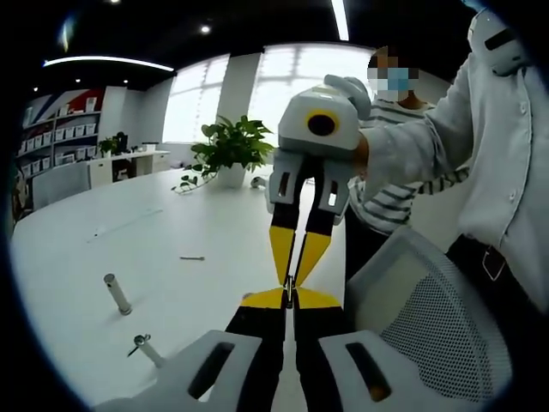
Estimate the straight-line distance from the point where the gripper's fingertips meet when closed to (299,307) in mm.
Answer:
34

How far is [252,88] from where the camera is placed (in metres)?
2.339

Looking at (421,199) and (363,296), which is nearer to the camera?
(363,296)

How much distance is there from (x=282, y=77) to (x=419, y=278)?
9.497 ft

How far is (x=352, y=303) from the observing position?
0.292 meters

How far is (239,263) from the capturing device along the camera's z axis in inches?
13.55

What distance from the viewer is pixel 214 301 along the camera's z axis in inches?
9.36

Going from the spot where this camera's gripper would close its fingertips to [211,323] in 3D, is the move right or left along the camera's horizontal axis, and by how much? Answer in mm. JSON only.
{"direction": "left", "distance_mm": 109}

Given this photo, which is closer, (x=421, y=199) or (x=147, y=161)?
(x=421, y=199)

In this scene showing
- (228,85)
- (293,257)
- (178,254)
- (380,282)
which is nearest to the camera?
(380,282)

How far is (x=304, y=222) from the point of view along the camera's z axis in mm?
599

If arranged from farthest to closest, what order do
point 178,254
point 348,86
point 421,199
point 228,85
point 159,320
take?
1. point 228,85
2. point 421,199
3. point 178,254
4. point 159,320
5. point 348,86

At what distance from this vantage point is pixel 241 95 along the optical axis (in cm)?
241.9

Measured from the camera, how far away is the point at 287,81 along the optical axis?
219.8 centimetres

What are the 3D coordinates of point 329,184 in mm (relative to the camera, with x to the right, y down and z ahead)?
(40, -23, 166)

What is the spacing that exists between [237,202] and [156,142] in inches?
146.38

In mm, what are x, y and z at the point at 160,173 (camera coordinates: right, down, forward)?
(-848, -235, 980)

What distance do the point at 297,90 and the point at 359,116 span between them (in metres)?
2.610

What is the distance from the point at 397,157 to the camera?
0.769 feet

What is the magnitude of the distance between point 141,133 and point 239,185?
485.6 centimetres

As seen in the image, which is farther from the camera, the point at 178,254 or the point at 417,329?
the point at 178,254

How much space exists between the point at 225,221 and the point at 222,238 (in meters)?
0.099

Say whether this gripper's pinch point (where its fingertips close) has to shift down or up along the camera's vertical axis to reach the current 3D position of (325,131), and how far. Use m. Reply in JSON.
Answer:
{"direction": "up", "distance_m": 0.124}

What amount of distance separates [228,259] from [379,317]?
0.301 m

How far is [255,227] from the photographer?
512 mm

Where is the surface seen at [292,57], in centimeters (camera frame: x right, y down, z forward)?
(6.9, -232.1, 207.0)

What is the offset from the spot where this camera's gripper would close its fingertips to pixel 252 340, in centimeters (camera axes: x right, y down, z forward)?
(-1.7, -0.8, -6.0)
